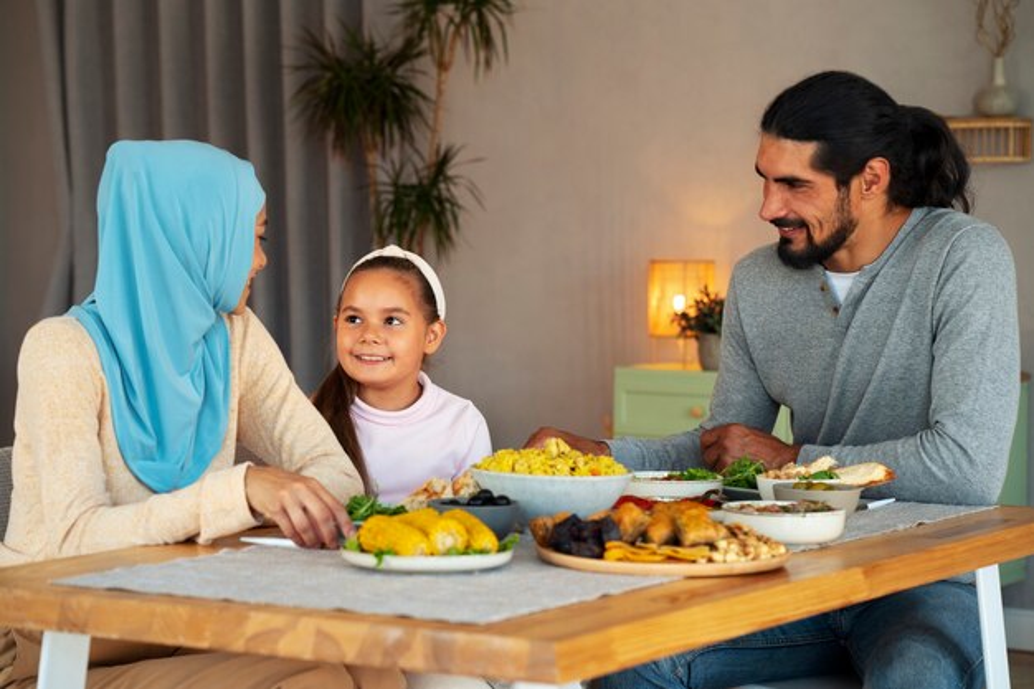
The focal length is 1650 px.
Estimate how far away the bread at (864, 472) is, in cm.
223.8
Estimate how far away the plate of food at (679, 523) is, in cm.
175.4
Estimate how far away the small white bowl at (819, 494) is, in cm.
212.9
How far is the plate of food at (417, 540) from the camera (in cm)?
170.4
